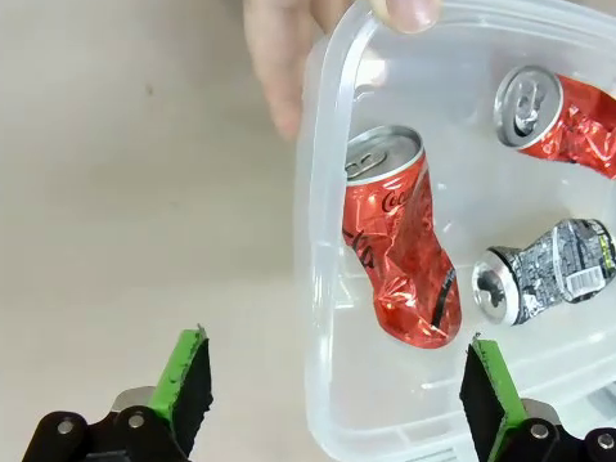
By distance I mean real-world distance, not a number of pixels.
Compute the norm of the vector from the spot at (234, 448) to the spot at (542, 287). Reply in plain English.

Taking depth into account, the spot at (234, 448) and the spot at (542, 287) are 0.358 metres apart.

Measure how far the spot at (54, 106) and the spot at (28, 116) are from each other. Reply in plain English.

The real-world distance between the spot at (54, 106) and the spot at (28, 116) is approximately 0.023 metres.

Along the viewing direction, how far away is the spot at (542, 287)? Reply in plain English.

Seen from the camera, the spot at (542, 287) lies at a depth of 0.271 metres.

